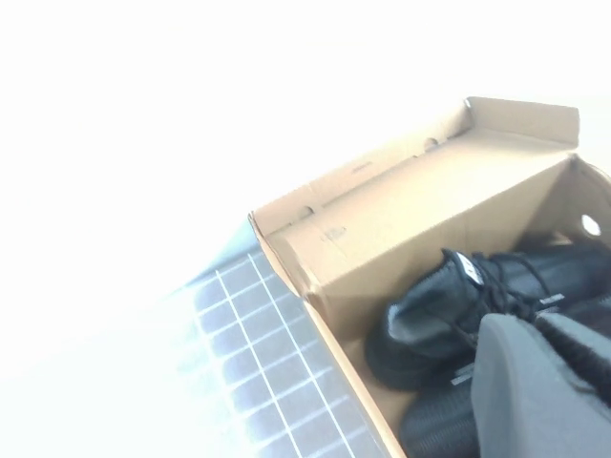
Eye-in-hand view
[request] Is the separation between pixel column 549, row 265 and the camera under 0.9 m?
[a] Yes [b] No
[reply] a
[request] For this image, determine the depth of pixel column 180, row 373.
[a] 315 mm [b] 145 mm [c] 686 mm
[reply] c
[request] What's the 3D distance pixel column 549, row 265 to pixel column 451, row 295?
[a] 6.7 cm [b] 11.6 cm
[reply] b
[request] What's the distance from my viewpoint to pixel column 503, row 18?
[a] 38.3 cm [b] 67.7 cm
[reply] b
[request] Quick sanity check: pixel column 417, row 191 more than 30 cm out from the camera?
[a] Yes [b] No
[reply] a
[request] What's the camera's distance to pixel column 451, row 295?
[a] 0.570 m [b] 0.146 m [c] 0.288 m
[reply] a
